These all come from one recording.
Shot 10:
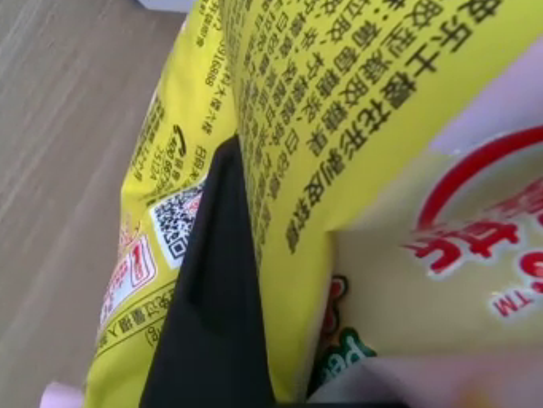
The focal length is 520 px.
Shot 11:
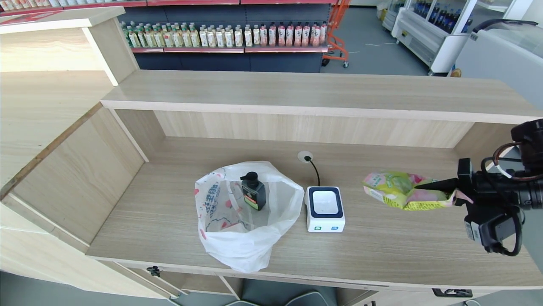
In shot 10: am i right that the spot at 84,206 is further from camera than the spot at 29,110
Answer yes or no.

yes

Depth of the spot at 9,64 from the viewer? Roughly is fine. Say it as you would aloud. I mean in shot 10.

twenty-six centimetres

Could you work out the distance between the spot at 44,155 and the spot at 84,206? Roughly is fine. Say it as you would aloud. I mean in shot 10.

five centimetres

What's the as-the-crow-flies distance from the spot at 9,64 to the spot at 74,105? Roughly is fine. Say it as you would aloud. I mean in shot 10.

five centimetres

